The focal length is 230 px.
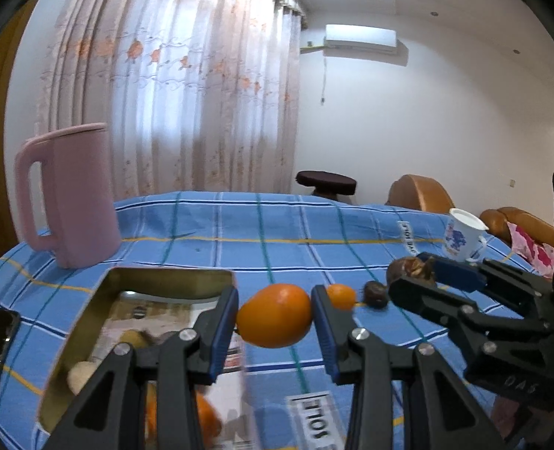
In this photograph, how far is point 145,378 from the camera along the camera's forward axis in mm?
58

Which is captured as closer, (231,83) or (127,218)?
(127,218)

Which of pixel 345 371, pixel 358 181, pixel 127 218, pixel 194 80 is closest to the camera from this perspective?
pixel 345 371

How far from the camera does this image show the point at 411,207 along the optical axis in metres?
1.328

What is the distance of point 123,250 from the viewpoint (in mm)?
317

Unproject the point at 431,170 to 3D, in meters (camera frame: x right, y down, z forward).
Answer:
(1.745, -0.638, 2.091)

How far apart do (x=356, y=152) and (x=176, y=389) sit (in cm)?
265.2

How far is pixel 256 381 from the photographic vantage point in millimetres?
156

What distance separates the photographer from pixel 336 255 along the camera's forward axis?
368 millimetres

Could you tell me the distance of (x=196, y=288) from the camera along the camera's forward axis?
23.3 centimetres

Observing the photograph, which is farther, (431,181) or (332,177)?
(332,177)

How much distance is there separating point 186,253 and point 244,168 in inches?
59.88

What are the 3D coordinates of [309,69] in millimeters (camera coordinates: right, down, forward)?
(388, -1836, 2190)

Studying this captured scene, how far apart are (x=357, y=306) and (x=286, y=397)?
0.150 metres

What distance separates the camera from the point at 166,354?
0.200 ft

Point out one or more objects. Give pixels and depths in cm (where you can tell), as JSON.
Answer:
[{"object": "big orange fruit", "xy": [275, 316], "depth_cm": 9.9}, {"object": "pink jug", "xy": [72, 195]}, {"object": "open gold tin", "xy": [76, 336]}, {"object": "brown sofa", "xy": [418, 192], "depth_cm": 124.8}, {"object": "blue checked cloth", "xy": [280, 255], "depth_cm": 35.5}, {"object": "small brown fruit", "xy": [375, 294], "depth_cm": 25.0}]

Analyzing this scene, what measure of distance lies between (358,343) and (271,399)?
0.123 metres

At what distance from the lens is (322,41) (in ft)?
6.509
